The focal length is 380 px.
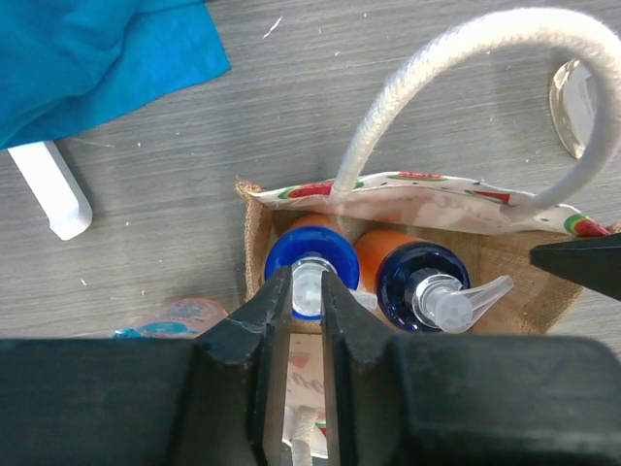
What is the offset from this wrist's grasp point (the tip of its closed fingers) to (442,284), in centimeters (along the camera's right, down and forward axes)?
(7.0, 0.9, 4.4)

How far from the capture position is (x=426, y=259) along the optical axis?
22.1cm

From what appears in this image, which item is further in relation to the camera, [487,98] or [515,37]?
[487,98]

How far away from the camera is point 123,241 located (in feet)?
1.15

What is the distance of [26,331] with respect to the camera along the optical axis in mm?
354

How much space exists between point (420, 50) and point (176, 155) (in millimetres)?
275

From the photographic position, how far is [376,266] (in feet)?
0.80

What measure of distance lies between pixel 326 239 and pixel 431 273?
6.0 cm

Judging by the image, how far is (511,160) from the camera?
34.9cm

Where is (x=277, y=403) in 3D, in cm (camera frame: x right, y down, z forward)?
(-0.8, 4.0, 8.9)

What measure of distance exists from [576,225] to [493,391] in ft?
0.78

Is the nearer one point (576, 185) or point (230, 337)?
point (230, 337)

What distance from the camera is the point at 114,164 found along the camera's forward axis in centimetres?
34.4

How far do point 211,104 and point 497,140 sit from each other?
264 millimetres

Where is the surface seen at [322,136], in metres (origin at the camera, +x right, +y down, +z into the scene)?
(0.011, -0.089, 0.346)

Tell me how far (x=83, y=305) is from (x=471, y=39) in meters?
0.38

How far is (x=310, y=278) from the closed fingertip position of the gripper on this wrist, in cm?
2.8

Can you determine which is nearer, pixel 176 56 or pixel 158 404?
pixel 158 404

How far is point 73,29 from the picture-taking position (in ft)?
0.91

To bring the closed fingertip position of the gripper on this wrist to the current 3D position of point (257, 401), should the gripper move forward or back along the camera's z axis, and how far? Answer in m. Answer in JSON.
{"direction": "back", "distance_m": 0.092}

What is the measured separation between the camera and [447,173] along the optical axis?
13.76 inches

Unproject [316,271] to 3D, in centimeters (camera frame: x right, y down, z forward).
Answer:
(0.3, 1.7, 18.1)

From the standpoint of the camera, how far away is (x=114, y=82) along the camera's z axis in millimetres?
334

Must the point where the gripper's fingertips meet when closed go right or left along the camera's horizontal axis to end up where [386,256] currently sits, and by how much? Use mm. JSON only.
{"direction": "right", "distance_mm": 49}

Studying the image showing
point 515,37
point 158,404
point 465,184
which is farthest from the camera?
point 465,184

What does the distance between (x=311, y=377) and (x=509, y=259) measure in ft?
0.57

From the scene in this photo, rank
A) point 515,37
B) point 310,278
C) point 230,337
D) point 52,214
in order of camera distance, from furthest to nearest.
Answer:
point 52,214 > point 310,278 > point 515,37 > point 230,337
